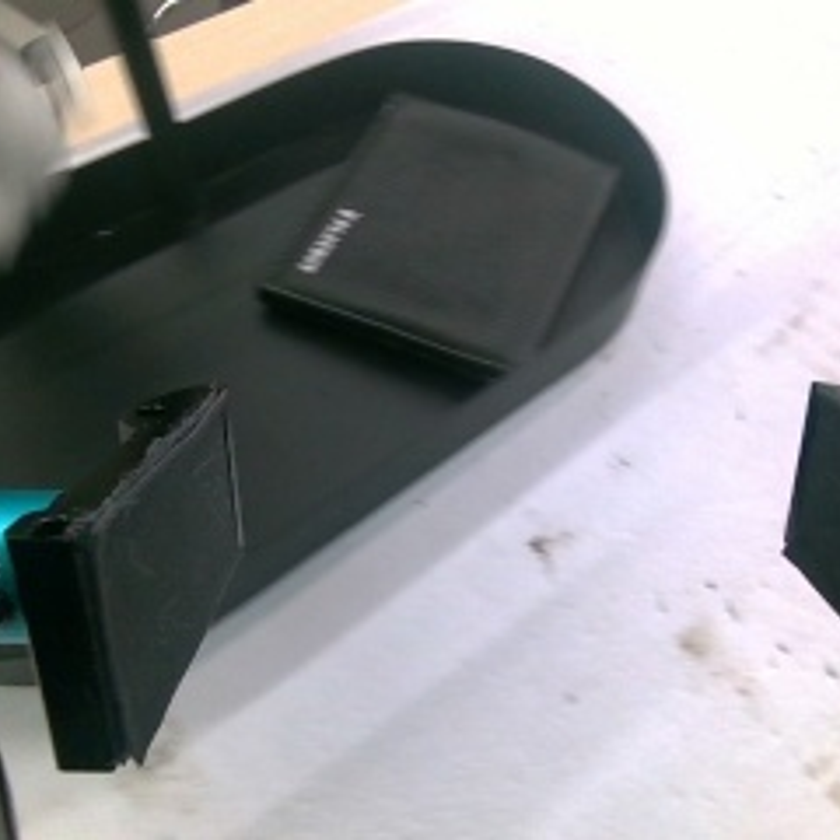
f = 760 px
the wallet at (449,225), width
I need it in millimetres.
Best guess: 90 mm.

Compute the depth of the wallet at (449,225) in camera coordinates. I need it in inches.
The wallet at (449,225) sits about 10.7 in away.

